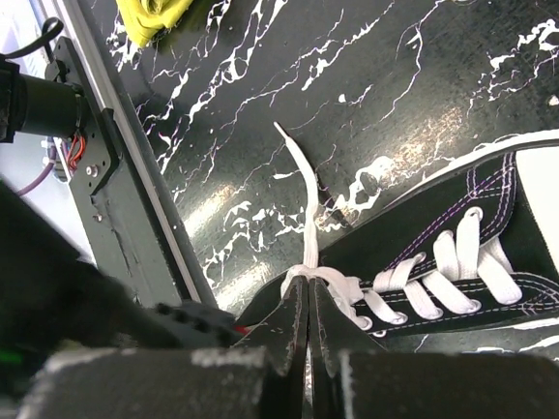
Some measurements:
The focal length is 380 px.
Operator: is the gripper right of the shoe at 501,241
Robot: no
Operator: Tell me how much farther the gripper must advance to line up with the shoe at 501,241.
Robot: approx. 23 millimetres
